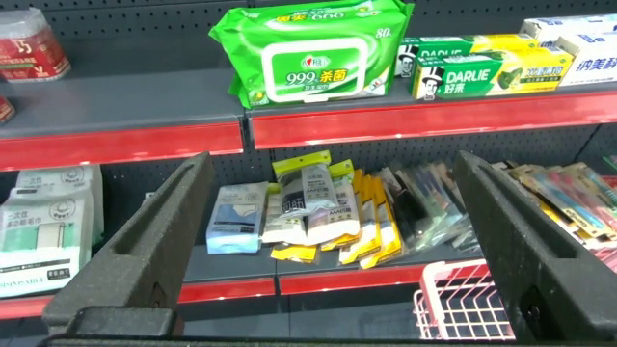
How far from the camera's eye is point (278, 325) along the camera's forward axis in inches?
37.00

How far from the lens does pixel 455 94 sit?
37.9 centimetres

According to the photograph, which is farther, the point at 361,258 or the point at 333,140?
the point at 361,258

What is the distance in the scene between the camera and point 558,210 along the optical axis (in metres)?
0.715

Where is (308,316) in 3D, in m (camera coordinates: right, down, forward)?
(0.006, 0.430, 0.943)

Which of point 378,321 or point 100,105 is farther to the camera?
point 378,321

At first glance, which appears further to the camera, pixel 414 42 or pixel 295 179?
pixel 295 179

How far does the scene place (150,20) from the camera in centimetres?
55.8

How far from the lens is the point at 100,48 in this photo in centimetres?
54.0

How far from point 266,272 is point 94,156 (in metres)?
0.403

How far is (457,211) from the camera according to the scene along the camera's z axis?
682 millimetres

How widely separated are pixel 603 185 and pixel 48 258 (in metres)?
1.268

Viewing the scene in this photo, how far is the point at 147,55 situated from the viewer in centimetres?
52.0

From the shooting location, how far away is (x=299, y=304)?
3.160 ft

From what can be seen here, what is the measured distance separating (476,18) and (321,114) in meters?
0.462

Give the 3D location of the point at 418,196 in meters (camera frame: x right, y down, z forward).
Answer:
(0.258, 0.054, 0.727)

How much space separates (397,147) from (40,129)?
27.23 inches
